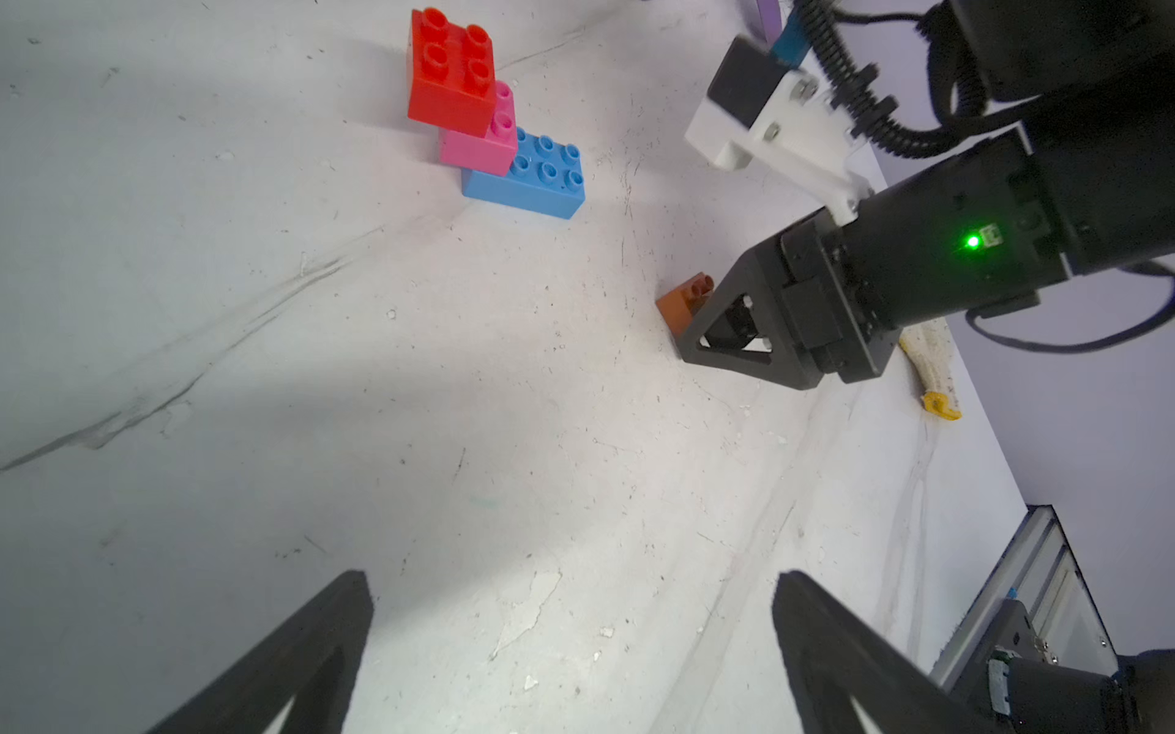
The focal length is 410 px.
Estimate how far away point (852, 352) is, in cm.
16.8
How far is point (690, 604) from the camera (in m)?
0.214
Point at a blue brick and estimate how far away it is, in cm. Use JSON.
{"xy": [540, 187], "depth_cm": 21.5}
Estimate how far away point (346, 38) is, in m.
0.204
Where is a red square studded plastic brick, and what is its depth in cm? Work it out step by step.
Pixel: (450, 54)
Endpoints: (409, 71), (493, 72)
Apparent span = sqrt((493 - 409)^2 + (72 - 71)^2) = 84 px
True span: about 3.2 cm
Distance from the camera = focal length * true span / apparent span = 410 * 3.2 / 84 = 15.6 cm
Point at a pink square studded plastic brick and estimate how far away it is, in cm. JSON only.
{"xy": [487, 154], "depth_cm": 18.8}
